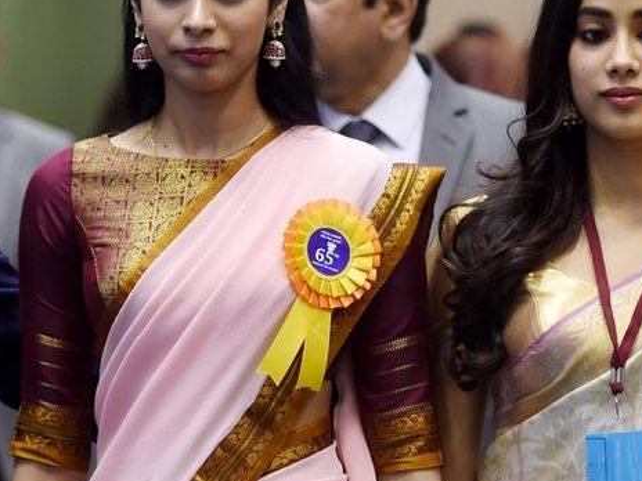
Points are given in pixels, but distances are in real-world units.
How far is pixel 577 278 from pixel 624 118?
28cm

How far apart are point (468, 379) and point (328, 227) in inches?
15.2

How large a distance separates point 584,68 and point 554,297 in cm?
39

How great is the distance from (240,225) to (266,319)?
163 mm

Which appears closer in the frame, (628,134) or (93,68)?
(628,134)

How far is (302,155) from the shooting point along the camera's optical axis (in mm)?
3528

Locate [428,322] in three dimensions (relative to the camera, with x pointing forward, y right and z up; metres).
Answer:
(3.60, 0.18, -0.14)

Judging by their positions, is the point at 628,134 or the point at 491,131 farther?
the point at 491,131

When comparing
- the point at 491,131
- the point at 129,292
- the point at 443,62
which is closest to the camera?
the point at 129,292

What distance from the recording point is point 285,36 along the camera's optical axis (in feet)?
11.8

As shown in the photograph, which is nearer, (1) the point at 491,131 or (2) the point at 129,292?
(2) the point at 129,292

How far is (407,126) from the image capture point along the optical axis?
4.78 m

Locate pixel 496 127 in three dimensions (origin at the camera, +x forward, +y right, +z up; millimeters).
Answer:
(4678, 385, 248)

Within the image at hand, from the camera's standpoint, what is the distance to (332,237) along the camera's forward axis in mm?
3417

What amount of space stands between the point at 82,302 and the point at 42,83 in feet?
14.7

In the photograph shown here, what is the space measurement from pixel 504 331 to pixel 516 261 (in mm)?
119

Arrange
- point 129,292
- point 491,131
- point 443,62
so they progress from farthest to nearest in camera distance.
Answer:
point 443,62
point 491,131
point 129,292

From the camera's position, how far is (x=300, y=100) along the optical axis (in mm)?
3616

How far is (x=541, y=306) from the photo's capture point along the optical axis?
3.54 meters

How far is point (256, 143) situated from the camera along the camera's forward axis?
3.55 meters

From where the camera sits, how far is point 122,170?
352 centimetres

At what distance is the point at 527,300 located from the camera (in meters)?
3.57

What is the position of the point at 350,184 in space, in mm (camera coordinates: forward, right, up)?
(3497, 49, 93)
